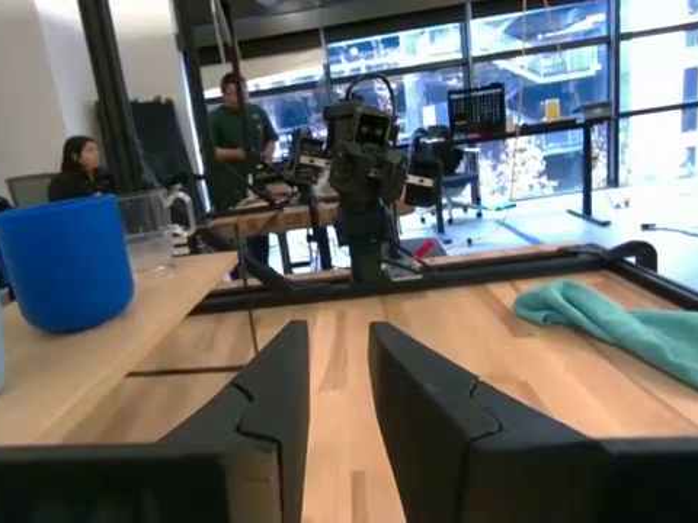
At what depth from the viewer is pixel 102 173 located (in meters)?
2.876

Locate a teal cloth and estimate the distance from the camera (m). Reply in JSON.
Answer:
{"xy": [656, 334], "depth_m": 0.517}

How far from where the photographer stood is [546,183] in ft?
15.952

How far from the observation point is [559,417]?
1.381ft

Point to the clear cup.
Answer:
[156, 215]

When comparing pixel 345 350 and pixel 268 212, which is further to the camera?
pixel 268 212

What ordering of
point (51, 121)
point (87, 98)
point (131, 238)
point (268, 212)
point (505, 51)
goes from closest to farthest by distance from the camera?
point (131, 238) → point (268, 212) → point (51, 121) → point (87, 98) → point (505, 51)

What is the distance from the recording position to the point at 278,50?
476.8 cm

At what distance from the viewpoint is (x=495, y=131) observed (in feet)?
14.801

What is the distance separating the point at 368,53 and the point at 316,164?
4554 mm

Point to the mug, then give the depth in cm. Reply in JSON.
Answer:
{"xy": [61, 262], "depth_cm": 30.3}

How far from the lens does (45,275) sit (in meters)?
0.301

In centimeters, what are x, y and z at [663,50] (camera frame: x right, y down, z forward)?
(282.8, -191.3, 451.5)

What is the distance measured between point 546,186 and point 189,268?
193.68 inches

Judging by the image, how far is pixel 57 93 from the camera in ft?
12.180

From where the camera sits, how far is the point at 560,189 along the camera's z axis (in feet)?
15.976

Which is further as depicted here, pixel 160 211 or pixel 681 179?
pixel 681 179

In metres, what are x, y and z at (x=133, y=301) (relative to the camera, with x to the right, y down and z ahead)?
(-0.182, 0.034, 0.383)

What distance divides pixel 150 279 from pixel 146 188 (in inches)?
13.53

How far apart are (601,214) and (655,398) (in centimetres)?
462.7
